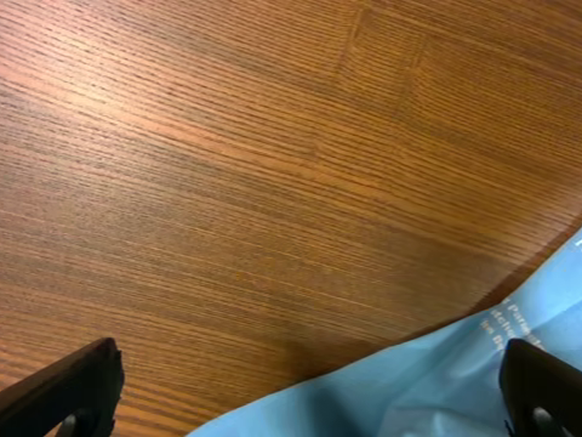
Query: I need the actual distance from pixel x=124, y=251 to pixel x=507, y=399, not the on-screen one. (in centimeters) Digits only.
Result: 18
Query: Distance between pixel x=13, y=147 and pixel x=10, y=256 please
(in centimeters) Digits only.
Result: 5
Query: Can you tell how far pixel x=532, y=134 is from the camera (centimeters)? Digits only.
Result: 21
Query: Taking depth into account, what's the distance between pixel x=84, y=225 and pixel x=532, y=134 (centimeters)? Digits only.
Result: 24
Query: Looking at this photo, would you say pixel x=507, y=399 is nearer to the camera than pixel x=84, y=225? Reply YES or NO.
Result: YES
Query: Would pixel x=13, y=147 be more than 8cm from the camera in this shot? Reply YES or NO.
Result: YES
